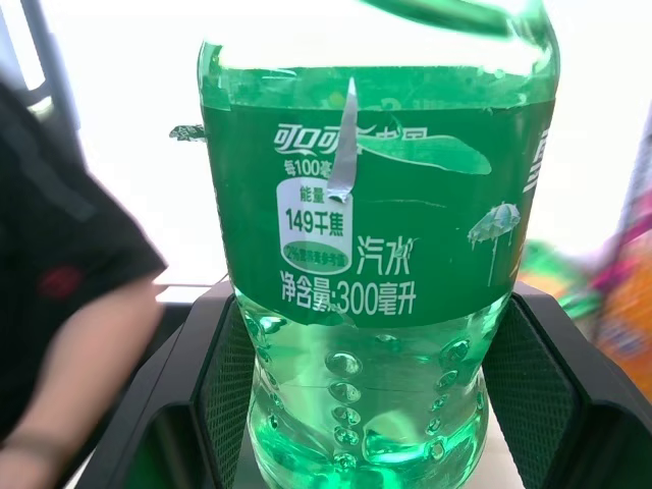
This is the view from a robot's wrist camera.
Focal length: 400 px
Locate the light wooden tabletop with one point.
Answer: I can't find the light wooden tabletop in this picture.
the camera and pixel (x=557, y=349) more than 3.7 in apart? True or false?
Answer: False.
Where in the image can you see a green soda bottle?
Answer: (x=367, y=307)
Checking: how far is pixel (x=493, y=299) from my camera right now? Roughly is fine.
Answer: It's roughly 3 in from the lens.
